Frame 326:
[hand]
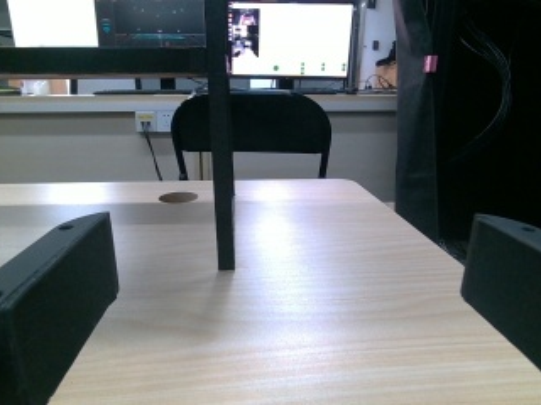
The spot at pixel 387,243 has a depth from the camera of 36.1 cm.
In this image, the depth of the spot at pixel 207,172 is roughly 148.1 cm.
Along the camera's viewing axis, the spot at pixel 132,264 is 31.2 cm out.
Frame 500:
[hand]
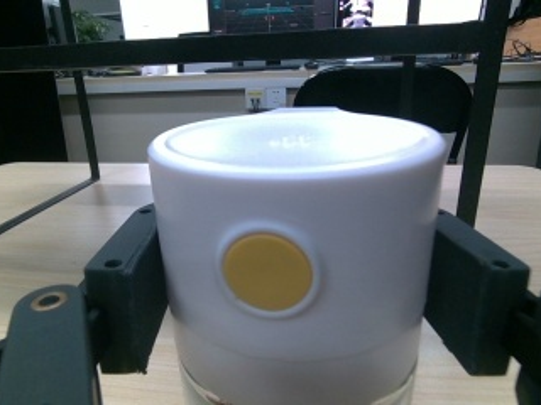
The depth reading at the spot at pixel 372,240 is 6.3 cm.
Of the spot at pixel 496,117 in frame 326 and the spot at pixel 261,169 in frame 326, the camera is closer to the spot at pixel 496,117 in frame 326.
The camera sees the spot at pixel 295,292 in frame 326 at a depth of 27.4 cm.
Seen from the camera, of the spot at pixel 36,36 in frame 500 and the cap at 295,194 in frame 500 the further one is the spot at pixel 36,36 in frame 500.
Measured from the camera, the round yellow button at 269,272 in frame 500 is 6.2 cm away.
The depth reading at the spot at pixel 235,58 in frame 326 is 177.0 cm.
